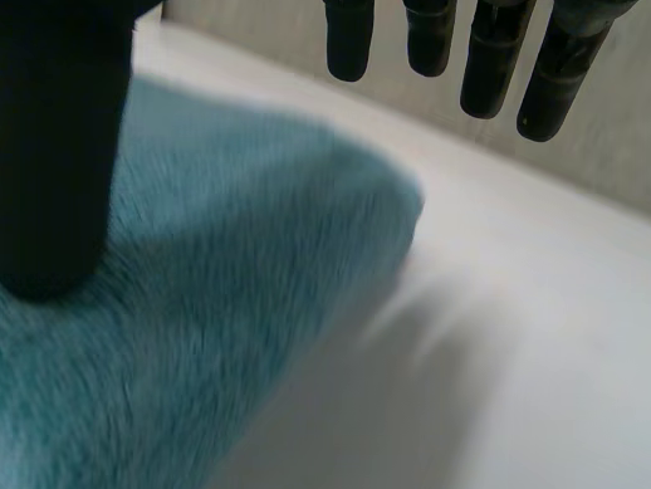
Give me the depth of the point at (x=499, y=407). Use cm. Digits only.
31.7

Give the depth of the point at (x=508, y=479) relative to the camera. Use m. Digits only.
0.281

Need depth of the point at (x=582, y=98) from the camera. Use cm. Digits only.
53.1

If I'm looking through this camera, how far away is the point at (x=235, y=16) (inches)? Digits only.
30.1

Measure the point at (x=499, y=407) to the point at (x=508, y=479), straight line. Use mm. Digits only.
47

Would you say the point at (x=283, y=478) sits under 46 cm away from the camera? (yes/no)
Yes.

